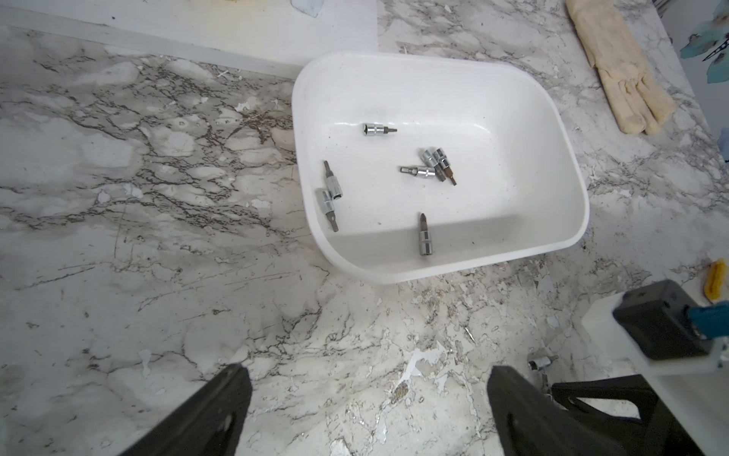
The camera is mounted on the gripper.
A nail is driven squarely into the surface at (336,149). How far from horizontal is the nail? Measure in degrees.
89 degrees.
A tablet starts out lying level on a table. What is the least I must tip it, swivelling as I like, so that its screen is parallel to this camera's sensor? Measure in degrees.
22 degrees.
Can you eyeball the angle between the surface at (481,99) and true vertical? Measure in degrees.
8 degrees.
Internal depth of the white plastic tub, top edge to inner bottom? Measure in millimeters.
63 mm.
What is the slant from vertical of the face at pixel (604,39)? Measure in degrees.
89 degrees.
